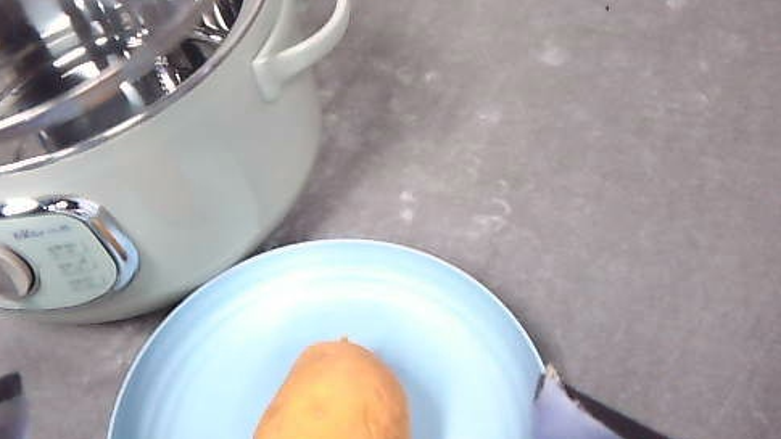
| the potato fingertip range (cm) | 15 |
